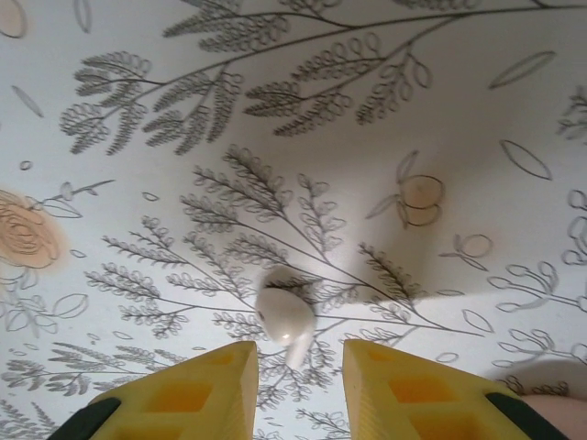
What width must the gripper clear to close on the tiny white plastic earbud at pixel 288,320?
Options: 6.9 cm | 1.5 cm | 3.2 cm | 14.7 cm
1.5 cm
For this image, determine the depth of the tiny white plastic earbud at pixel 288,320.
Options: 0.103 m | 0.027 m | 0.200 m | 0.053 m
0.103 m
